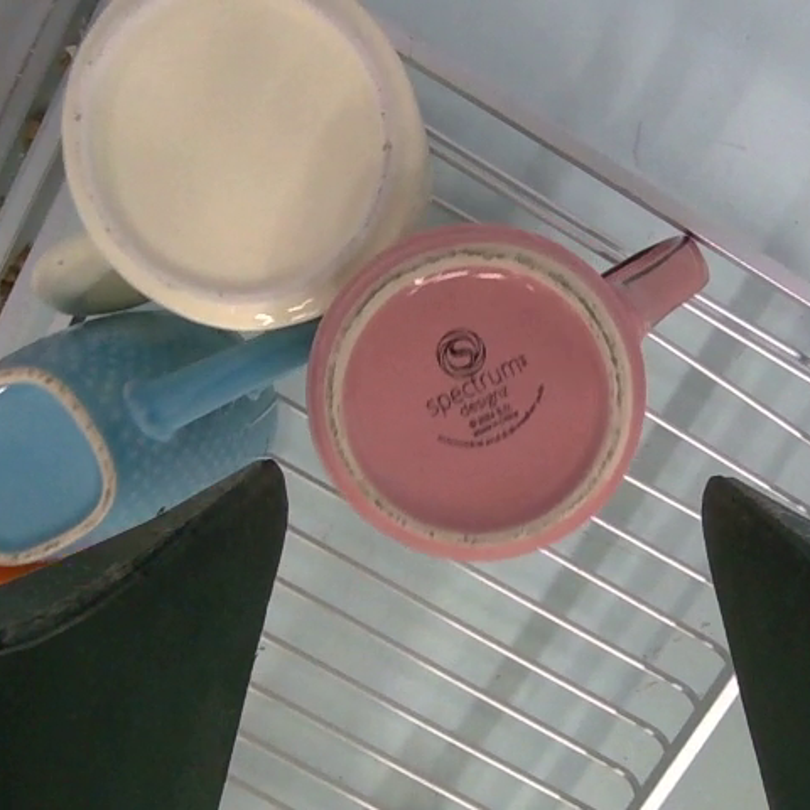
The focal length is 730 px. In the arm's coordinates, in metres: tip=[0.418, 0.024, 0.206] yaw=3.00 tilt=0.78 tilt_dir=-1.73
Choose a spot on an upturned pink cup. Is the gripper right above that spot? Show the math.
Upturned pink cup: at (476, 388)
Going straight down, the gripper lands at: (489, 464)
Error right in the picture: about -0.003 m
Error up in the picture: about 0.020 m
Picture right, in the arm's axes = (cos(yaw), sin(yaw)) = (cos(3.00), sin(3.00)) = (-0.990, 0.141)
Picture up, in the arm's axes = (-sin(yaw), cos(yaw)) = (-0.141, -0.990)
Move = error right * picture right + error up * picture up = -0.003 * (-0.990, 0.141) + 0.020 * (-0.141, -0.990) = (0.000, -0.020) m
New position = tip + move = (0.418, 0.024) + (0.000, -0.020) = (0.418, 0.004) m
Distance to move = sqrt(0.000^2 + (-0.020)^2) = 0.02000 m
Lined up (within 0.02 m)? 0.02000 >= 0.02, so no
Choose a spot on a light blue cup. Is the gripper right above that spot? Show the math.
Light blue cup: at (32, 456)
Going straight down, the gripper lands at: (489, 464)
Error right in the picture: about -0.121 m
Error up in the picture: about 0.002 m
Picture right, in the arm's axes = (cos(yaw), sin(yaw)) = (cos(3.00), sin(3.00)) = (-0.990, 0.141)
Picture up, in the arm's axes = (-sin(yaw), cos(yaw)) = (-0.141, -0.990)
Move = error right * picture right + error up * picture up = -0.121 * (-0.990, 0.141) + 0.002 * (-0.141, -0.990) = (0.120, -0.019) m
New position = tip + move = (0.418, 0.024) + (0.120, -0.019) = (0.538, 0.005) m
Distance to move = sqrt(0.120^2 + (-0.019)^2) = 0.121 m
Lined up (within 0.02 m)? 0.121 >= 0.02, so no
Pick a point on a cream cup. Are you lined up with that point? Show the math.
Cream cup: at (235, 152)
Going straight down, the gripper lands at: (489, 464)
Error right in the picture: about -0.068 m
Error up in the picture: about 0.083 m
Picture right, in the arm's axes = (cos(yaw), sin(yaw)) = (cos(3.00), sin(3.00)) = (-0.990, 0.141)
Picture up, in the arm's axes = (-sin(yaw), cos(yaw)) = (-0.141, -0.990)
Move = error right * picture right + error up * picture up = -0.068 * (-0.990, 0.141) + 0.083 * (-0.141, -0.990) = (0.056, -0.092) m
New position = tip + move = (0.418, 0.024) + (0.056, -0.092) = (0.474, -0.068) m
Distance to move = sqrt(0.056^2 + (-0.092)^2) = 0.108 m
Lined up (within 0.02 m)? 0.108 >= 0.02, so no
